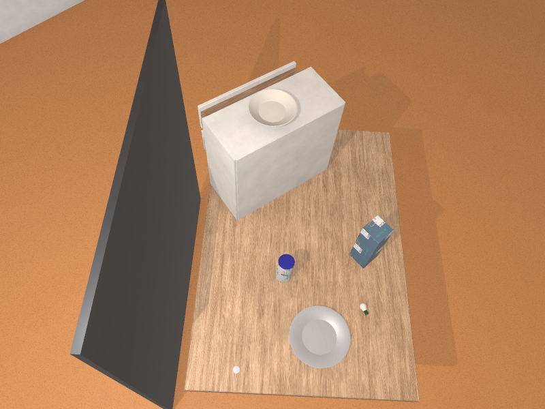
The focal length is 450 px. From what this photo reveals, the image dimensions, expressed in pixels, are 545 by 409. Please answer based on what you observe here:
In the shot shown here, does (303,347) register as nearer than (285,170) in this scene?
Yes

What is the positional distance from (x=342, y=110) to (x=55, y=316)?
1.622 m

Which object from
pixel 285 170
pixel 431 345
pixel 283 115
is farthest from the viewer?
pixel 431 345

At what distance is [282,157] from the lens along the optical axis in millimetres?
1473

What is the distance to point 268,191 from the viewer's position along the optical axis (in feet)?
5.305

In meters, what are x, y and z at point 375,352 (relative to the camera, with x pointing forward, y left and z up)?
(1.439, -0.329, -0.473)

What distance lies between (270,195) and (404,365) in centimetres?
72.4

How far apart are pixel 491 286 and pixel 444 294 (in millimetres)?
255

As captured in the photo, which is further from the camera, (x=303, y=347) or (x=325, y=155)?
(x=325, y=155)

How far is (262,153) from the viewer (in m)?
1.379

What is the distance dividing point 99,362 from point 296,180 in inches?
37.51

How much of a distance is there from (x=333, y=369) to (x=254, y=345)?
0.845ft

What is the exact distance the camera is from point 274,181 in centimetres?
158.2

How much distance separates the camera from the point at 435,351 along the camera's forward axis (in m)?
2.116

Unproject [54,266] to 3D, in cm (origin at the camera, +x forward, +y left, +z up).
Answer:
(222.6, 107.8, -30.4)

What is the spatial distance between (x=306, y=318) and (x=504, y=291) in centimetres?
133.4

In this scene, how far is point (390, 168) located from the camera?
1794mm

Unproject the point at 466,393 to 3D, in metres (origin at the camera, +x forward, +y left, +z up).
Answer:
(2.031, -0.873, -0.851)

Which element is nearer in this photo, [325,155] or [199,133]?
[325,155]

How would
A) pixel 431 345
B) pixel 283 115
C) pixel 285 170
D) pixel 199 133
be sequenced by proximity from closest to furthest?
pixel 283 115 < pixel 285 170 < pixel 431 345 < pixel 199 133

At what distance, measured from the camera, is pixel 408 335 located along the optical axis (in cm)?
147.1

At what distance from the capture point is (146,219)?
1.313 metres

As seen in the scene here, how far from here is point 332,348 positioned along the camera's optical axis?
143.5cm
